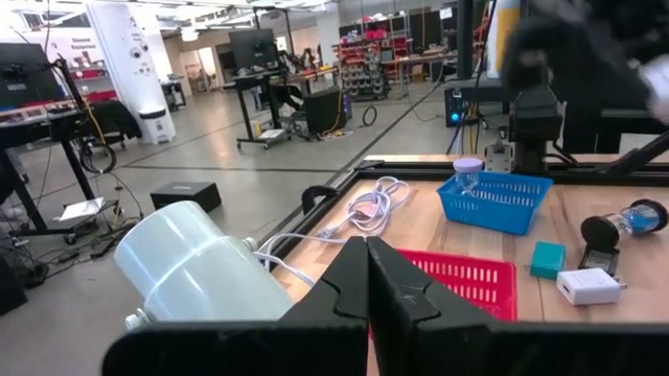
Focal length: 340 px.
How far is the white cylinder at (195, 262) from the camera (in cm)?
29.6
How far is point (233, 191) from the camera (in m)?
3.18
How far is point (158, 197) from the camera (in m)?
2.94
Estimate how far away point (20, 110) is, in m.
2.38
